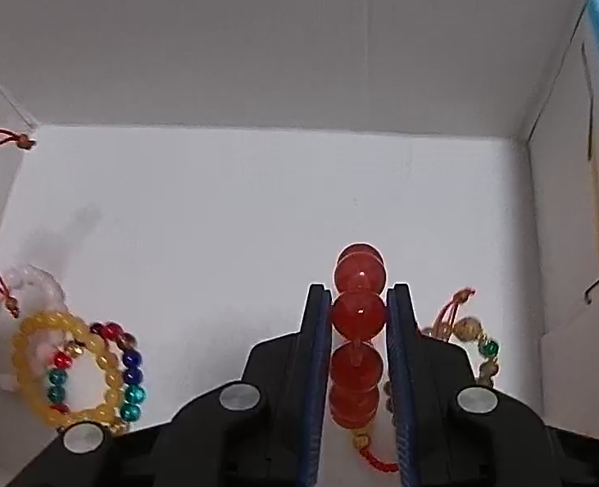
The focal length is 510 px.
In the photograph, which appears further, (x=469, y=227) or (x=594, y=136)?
(x=469, y=227)

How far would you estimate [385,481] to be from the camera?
0.214 m

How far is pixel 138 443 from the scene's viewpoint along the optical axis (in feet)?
0.250

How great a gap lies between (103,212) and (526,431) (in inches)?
10.58

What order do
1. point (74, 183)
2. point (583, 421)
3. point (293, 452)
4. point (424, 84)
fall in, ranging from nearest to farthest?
point (293, 452)
point (583, 421)
point (424, 84)
point (74, 183)

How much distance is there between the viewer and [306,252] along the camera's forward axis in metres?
0.260

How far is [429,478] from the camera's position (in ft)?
0.215

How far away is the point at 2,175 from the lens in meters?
0.293

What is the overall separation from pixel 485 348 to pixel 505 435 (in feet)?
0.563

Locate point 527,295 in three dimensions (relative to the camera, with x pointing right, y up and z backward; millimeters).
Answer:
(113, -28, -235)

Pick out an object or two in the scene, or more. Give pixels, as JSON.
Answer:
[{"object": "multicoloured bead bracelet", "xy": [128, 365]}, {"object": "red bead bracelet", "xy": [358, 313]}, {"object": "yellow bead bracelet", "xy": [62, 365]}]

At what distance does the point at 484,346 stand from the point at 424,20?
0.503ft

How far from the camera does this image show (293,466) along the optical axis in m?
0.070

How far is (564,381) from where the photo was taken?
189mm

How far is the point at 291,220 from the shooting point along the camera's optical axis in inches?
10.52

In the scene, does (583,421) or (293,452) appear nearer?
(293,452)

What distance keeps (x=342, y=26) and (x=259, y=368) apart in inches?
6.55

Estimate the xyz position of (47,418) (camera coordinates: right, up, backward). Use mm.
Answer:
(-134, -95, -233)
